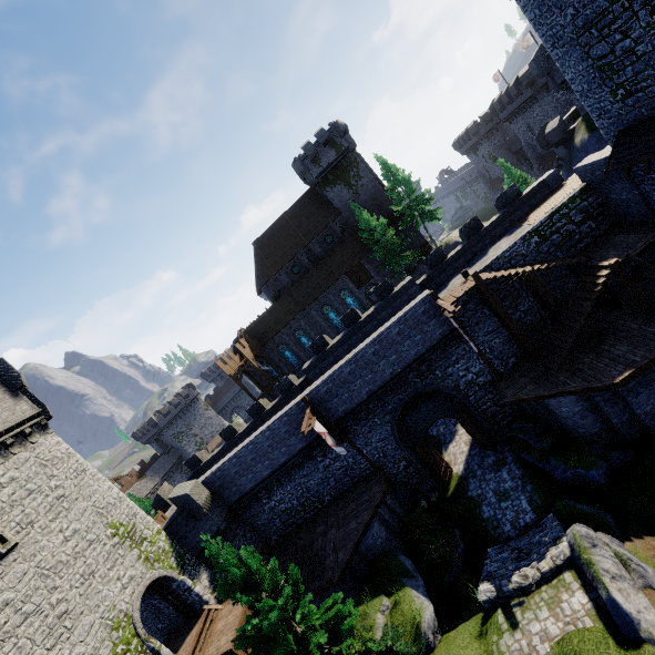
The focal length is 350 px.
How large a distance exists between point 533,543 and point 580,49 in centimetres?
2032

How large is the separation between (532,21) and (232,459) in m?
27.5

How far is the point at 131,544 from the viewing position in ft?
60.9

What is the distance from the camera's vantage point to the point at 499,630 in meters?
11.8

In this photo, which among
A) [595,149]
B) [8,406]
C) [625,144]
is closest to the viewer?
[625,144]

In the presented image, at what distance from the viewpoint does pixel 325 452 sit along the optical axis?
23.1 metres

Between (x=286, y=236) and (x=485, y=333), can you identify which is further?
(x=286, y=236)

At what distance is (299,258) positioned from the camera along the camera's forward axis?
158 feet

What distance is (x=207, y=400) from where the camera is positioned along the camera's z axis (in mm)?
77060

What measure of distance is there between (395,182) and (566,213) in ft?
75.6

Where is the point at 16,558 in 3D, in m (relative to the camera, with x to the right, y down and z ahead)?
(-12.74, 9.46, 14.74)

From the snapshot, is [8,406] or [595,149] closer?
[8,406]

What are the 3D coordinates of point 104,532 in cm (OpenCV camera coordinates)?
(-1118, 1033, 1798)

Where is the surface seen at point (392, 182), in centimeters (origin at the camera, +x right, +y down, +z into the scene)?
(729, -1599, 3927)

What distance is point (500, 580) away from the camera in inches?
520

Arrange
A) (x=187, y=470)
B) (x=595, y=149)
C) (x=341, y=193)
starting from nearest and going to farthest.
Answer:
1. (x=595, y=149)
2. (x=341, y=193)
3. (x=187, y=470)

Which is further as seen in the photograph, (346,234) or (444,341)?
(346,234)

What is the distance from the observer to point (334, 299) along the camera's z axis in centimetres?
4550

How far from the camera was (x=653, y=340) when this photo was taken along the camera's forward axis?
15.2 meters

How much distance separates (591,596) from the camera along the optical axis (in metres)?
10.7

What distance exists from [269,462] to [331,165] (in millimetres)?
36708

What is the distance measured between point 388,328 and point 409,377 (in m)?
3.54

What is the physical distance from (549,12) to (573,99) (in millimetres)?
22433
